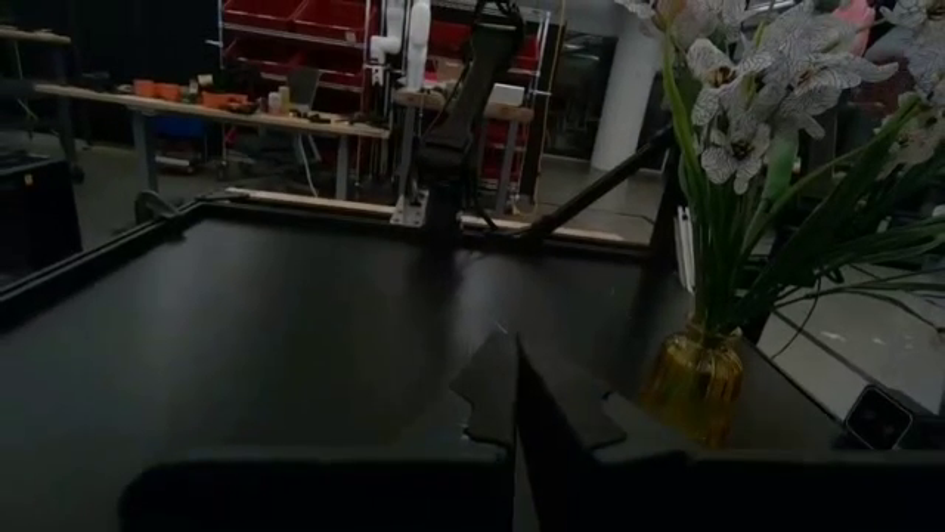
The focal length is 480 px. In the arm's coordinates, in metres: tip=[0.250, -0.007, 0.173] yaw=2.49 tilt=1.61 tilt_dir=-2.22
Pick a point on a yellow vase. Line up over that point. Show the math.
Yellow vase: at (694, 387)
Spot straight below the gripper: below the picture
Offset right in the picture ≈ 0.148 m
Offset up in the picture ≈ 0.174 m
Picture right, in the arm's axes = (cos(yaw), sin(yaw)) = (cos(2.49), sin(2.49)) = (-0.795, 0.606)
Picture up, in the arm's axes = (-sin(yaw), cos(yaw)) = (-0.606, -0.795)
Move = offset right × picture right + offset up × picture up = 0.148 × (-0.795, 0.606) + 0.174 × (-0.606, -0.795) = (-0.223, -0.049) m
Goal = tip + move = (0.250, -0.007) + (-0.223, -0.049) = (0.027, -0.056) m
Distance to move = √((-0.223)² + (-0.049)²) = 0.228 m
Lined up before the move (within 0.02 m)? 0.228 ≥ 0.02, so no
